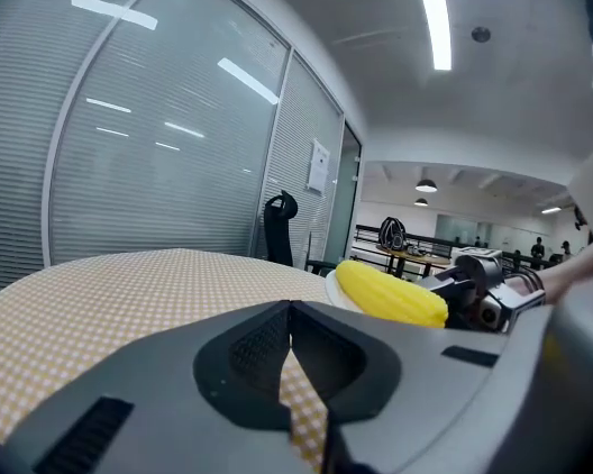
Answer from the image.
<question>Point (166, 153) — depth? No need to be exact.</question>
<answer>Around 566 millimetres.</answer>
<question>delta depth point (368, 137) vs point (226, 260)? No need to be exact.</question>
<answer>Around 1831 millimetres.</answer>
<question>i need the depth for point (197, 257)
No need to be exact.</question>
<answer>Around 616 millimetres.</answer>
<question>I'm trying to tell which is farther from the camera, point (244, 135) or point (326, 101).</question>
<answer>Point (326, 101).</answer>
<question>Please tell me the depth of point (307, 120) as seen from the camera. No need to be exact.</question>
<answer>Around 1265 millimetres.</answer>
